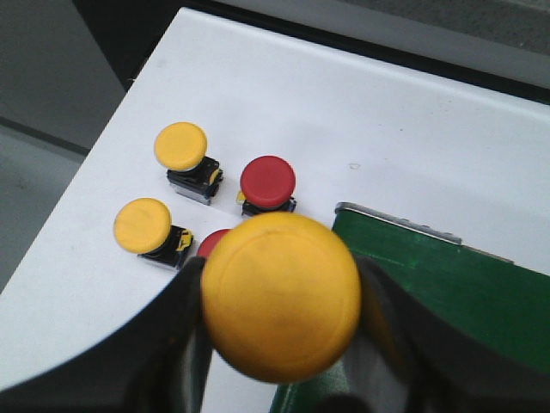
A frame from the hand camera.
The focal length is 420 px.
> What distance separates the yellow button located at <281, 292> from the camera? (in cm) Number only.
10.0
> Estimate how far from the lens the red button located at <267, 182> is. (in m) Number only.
0.285
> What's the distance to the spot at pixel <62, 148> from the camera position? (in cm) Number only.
126.2
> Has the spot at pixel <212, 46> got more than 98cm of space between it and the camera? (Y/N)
N
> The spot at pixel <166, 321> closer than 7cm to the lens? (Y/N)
N
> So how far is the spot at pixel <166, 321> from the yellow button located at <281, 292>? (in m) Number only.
0.028
